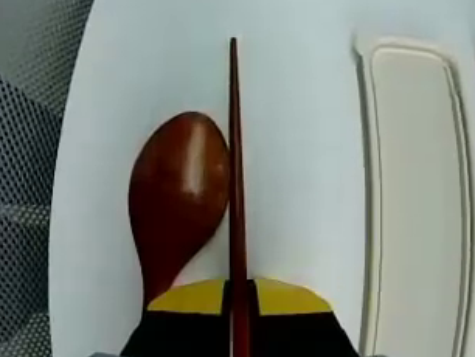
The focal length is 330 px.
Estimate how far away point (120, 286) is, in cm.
12.5
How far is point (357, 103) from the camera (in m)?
0.144
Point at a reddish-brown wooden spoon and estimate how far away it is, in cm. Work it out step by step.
Location: (179, 180)
Edge pixels: (179, 115), (179, 272)
Size in the image = 272 - 115 = 157 px
Actual size: about 6.4 cm
Distance = focal length * actual size / size in the image = 330 * 6.4 / 157 = 13.5 cm
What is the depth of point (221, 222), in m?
0.130
